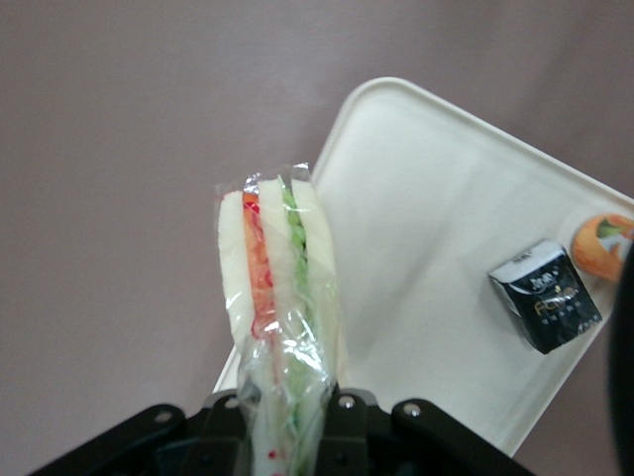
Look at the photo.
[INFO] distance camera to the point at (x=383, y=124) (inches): 11.1
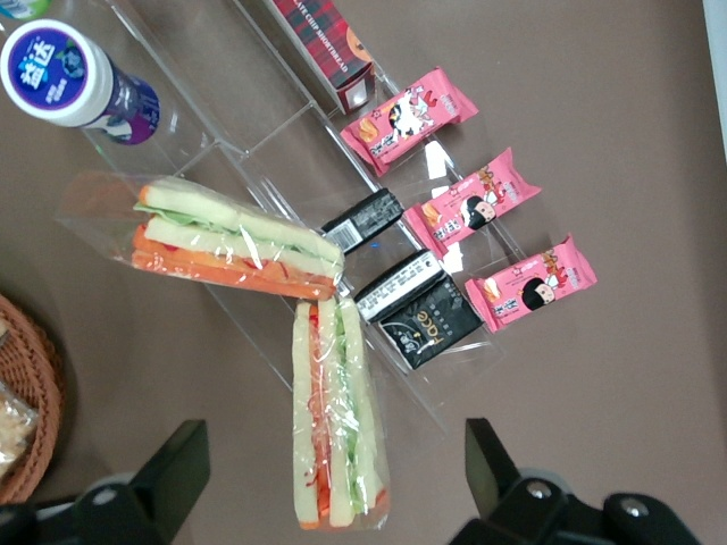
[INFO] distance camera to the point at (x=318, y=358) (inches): 11.5
